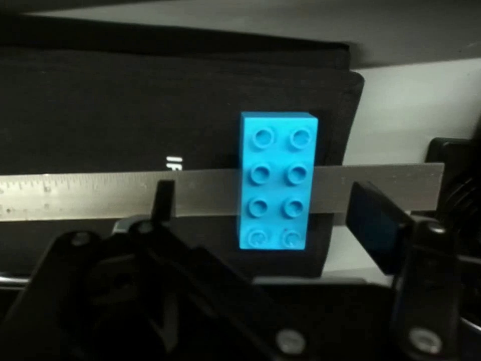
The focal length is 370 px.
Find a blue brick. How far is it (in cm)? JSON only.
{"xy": [278, 181], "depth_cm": 17.6}
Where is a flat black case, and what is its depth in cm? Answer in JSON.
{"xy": [75, 111], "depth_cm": 19.2}
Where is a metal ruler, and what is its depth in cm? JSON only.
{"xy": [101, 195], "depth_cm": 18.0}
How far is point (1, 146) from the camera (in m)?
0.198
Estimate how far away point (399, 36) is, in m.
0.196
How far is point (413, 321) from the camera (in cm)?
7.2
